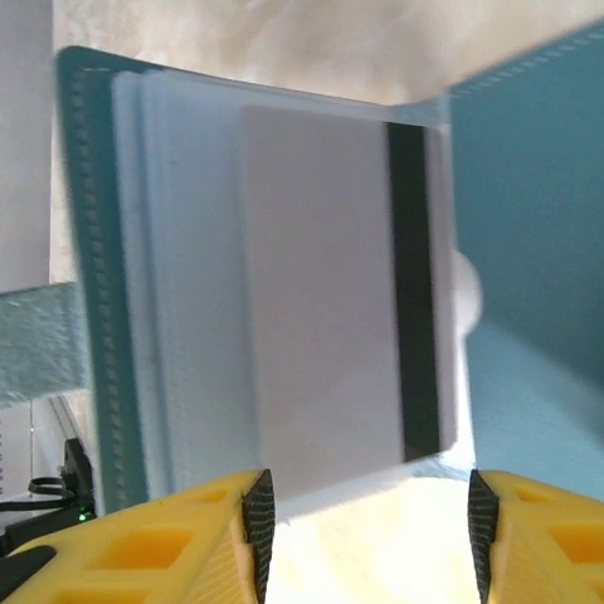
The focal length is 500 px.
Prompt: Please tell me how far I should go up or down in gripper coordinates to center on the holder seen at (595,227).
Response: 4.2 cm up

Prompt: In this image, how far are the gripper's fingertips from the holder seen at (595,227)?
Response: 7.3 cm

